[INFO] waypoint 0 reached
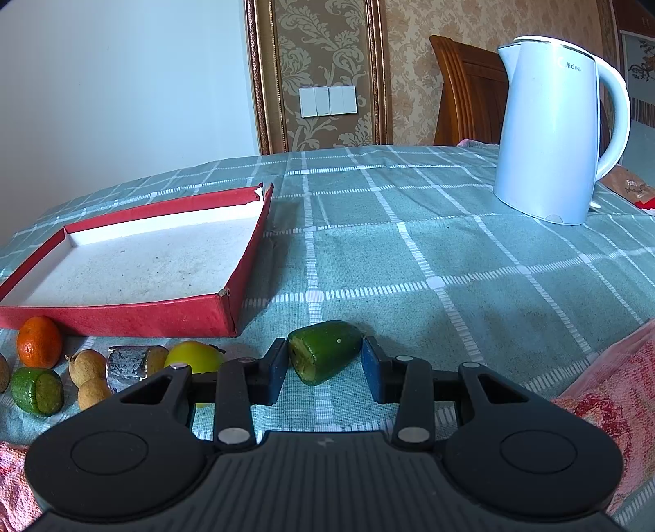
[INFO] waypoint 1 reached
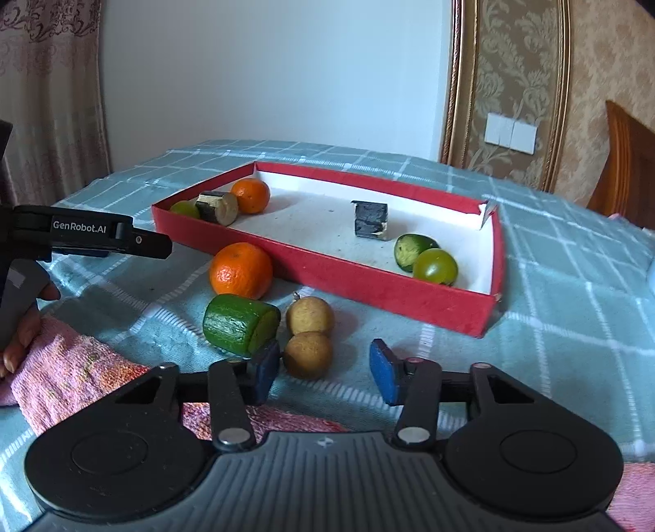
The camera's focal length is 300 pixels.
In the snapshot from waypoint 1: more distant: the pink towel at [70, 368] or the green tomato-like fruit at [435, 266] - The green tomato-like fruit.
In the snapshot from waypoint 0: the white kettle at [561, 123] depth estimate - 241 mm.
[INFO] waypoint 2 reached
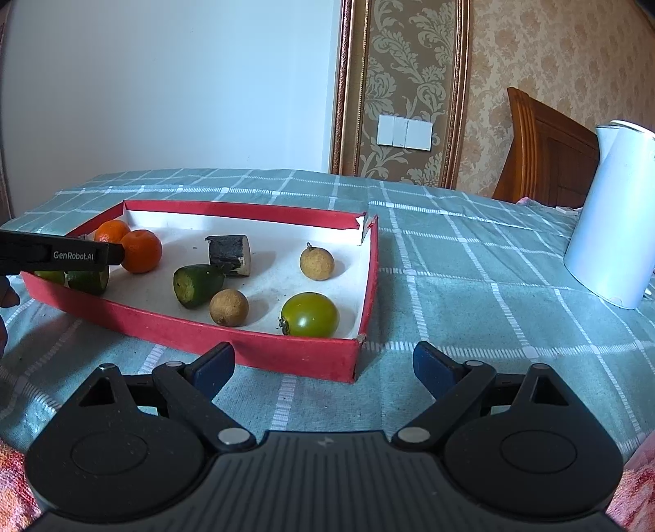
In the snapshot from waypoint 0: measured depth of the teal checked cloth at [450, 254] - 252 mm.
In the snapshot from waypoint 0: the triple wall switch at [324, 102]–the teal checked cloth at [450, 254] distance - 727 mm.
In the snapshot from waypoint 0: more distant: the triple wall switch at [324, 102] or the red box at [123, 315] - The triple wall switch.
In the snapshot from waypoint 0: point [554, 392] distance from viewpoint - 127 mm.
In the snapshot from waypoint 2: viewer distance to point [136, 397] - 77 mm.
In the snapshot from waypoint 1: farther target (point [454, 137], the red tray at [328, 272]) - Point [454, 137].
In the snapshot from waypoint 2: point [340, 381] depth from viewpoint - 171 mm.
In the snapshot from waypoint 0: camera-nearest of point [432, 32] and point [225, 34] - Point [225, 34].
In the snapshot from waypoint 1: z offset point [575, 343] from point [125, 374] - 48 mm.
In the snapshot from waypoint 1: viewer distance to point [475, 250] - 280 mm.
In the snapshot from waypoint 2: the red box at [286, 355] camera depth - 159 mm.
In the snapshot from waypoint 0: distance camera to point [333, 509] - 38 mm.
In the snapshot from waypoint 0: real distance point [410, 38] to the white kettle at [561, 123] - 844 mm.
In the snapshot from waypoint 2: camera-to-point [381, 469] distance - 47 mm.
